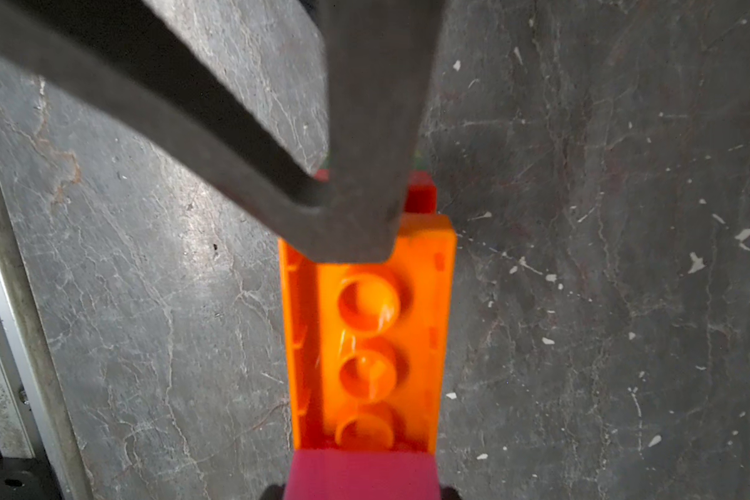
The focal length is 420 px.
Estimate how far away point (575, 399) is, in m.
0.25
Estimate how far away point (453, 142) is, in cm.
19.2
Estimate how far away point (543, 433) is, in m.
0.26
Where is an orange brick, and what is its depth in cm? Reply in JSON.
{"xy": [366, 315], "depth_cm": 8.1}
